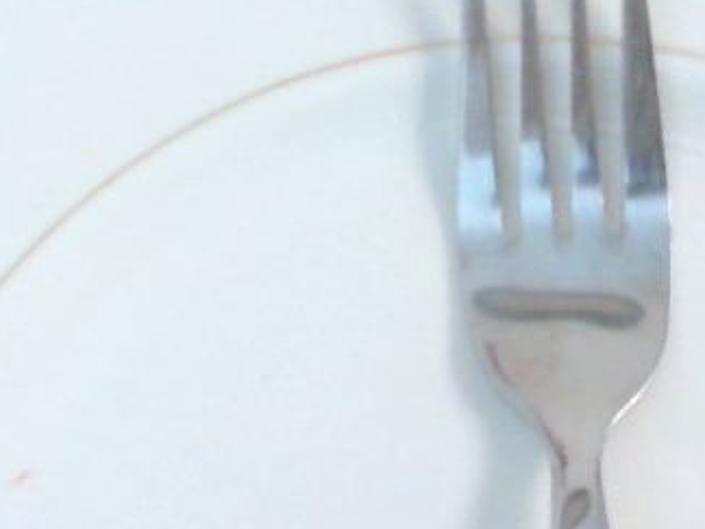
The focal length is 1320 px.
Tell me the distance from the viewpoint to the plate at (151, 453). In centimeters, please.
16.9 cm

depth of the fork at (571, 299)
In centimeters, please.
16.6 cm

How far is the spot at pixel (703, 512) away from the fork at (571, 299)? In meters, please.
0.031 m

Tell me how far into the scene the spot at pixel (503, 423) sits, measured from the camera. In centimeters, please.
16.6 cm

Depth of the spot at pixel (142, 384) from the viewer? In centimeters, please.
17.1 cm

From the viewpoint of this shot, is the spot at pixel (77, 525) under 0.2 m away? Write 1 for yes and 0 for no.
1

